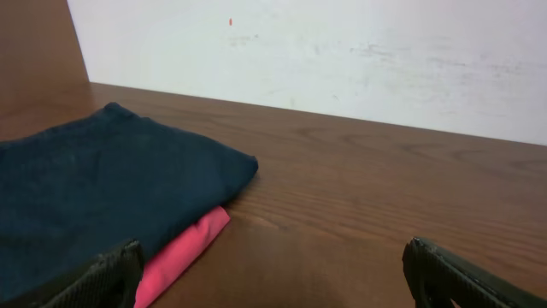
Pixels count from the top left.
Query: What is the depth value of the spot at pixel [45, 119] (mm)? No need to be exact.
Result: 498
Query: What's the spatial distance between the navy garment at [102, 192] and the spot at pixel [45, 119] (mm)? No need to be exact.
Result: 372
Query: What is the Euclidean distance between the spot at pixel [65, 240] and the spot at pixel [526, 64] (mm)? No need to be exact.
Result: 727
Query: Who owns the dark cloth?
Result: The photo can't show who owns the dark cloth.
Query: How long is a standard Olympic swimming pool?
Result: 50 metres
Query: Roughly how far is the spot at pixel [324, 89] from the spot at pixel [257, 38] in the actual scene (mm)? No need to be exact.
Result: 172
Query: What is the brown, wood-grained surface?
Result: It looks like a wooden tabletop.
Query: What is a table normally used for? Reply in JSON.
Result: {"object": "table", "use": "holding things at a convenient height, such as for eating or working"}
